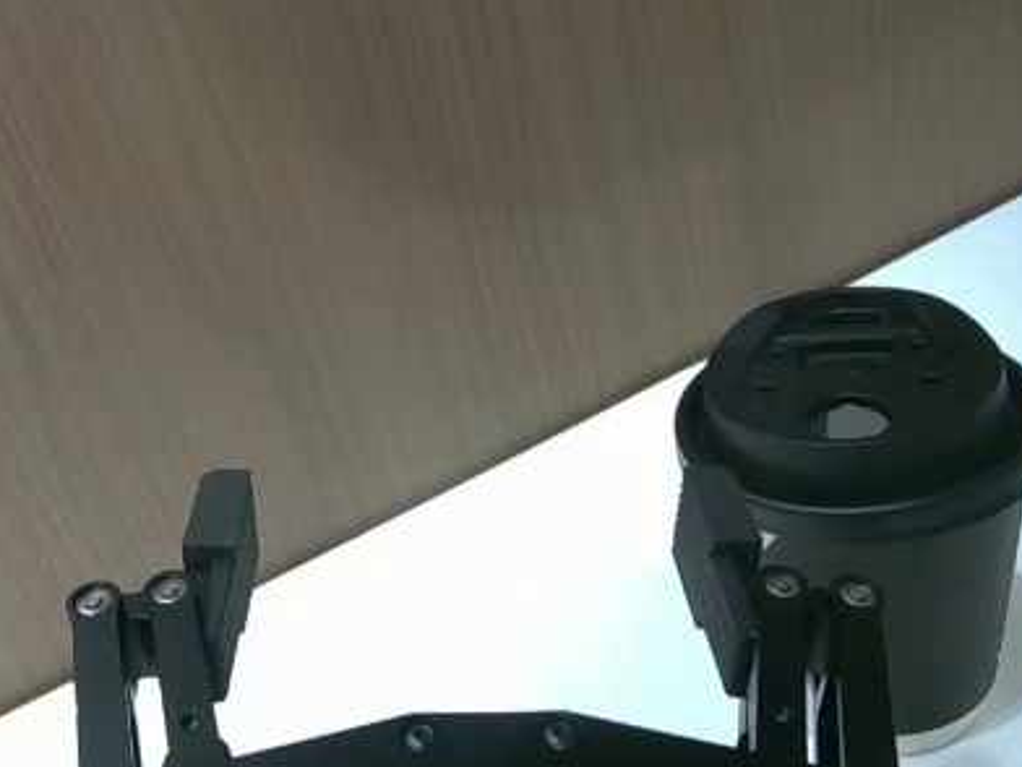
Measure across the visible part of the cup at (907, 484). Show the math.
Actual size ≈ 9.7 cm
Edge pixels: (770, 304), (1005, 611)
Size in the image = √((1005 - 770)² + (611 - 304)²) = 387 px
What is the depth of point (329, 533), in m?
0.425
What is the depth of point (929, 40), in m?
0.489
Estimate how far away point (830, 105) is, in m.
0.474
